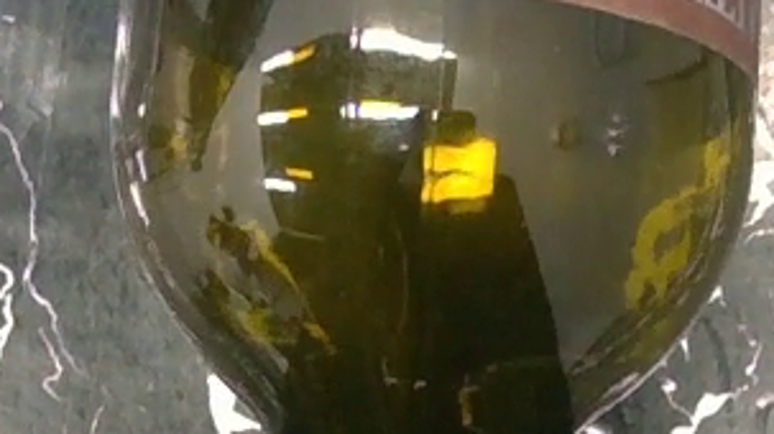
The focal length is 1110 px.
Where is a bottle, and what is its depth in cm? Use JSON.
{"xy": [435, 65], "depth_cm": 10.3}
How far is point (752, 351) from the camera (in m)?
0.205
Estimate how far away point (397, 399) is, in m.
0.113
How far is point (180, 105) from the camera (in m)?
0.114
